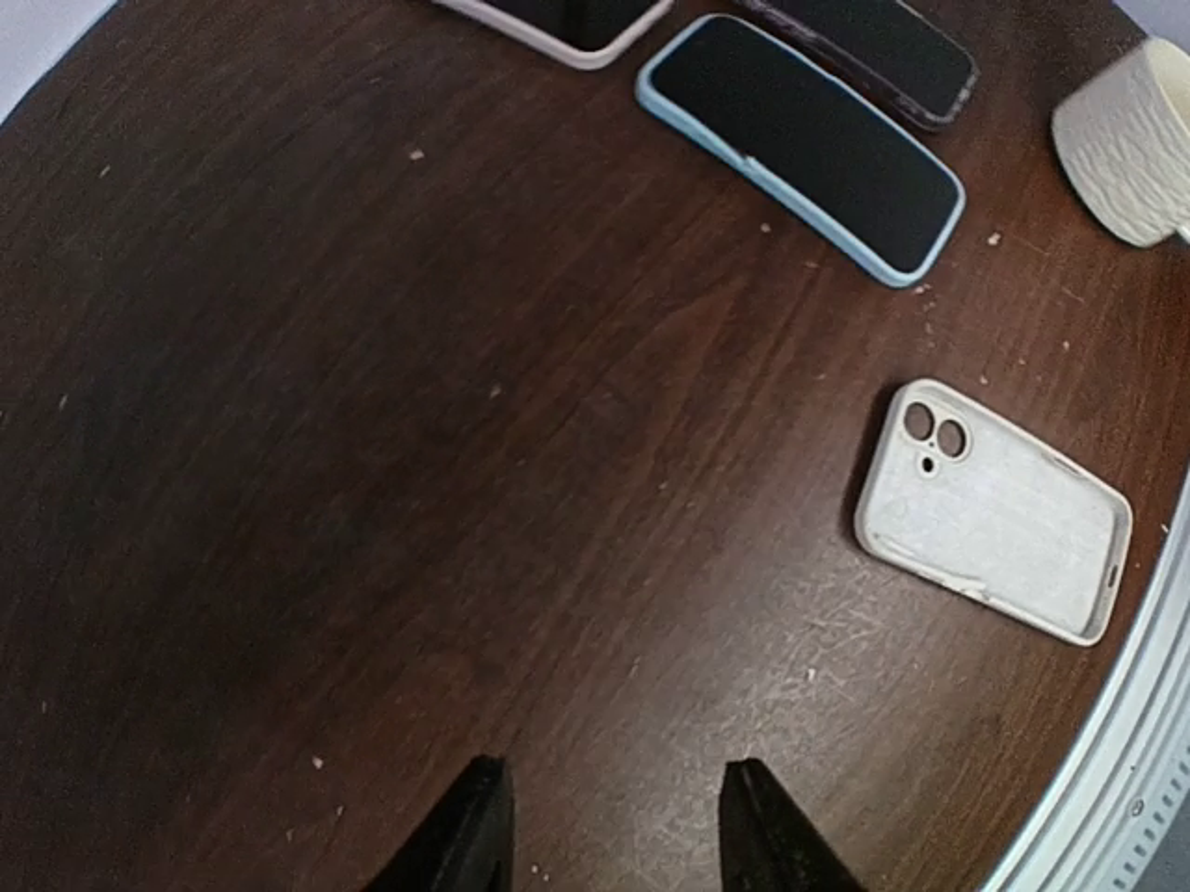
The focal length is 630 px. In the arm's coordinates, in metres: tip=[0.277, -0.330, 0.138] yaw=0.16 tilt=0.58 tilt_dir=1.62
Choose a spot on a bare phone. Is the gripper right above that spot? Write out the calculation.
Bare phone: pixel (878, 41)
Going straight down, the gripper lands at: (592, 665)
Gap right in the image ≈ 0.144 m
Gap up in the image ≈ 0.295 m
Image right, in the arm's axes = (cos(yaw), sin(yaw)) = (cos(0.16), sin(0.16)) = (0.987, 0.159)
Image up, in the arm's axes = (-sin(yaw), cos(yaw)) = (-0.159, 0.987)
Move = gap right * image right + gap up * image up = 0.144 * (0.987, 0.159) + 0.295 * (-0.159, 0.987) = (0.095, 0.314) m
New position = tip + move = (0.277, -0.330) + (0.095, 0.314) = (0.372, -0.016) m
Length of the move = sqrt(0.095^2 + 0.314^2) = 0.328 m
Lined up (within 0.02 m)? 0.328 >= 0.02, so no
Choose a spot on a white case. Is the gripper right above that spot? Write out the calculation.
White case: pixel (1006, 521)
Going straight down, the gripper lands at: (592, 665)
Gap right in the image ≈ 0.179 m
Gap up in the image ≈ 0.051 m
Image right, in the arm's axes = (cos(yaw), sin(yaw)) = (cos(0.16), sin(0.16)) = (0.987, 0.159)
Image up, in the arm's axes = (-sin(yaw), cos(yaw)) = (-0.159, 0.987)
Move = gap right * image right + gap up * image up = 0.179 * (0.987, 0.159) + 0.051 * (-0.159, 0.987) = (0.169, 0.079) m
New position = tip + move = (0.277, -0.330) + (0.169, 0.079) = (0.446, -0.251) m
Length of the move = sqrt(0.169^2 + 0.079^2) = 0.187 m
Lined up (within 0.02 m)? 0.187 >= 0.02, so no
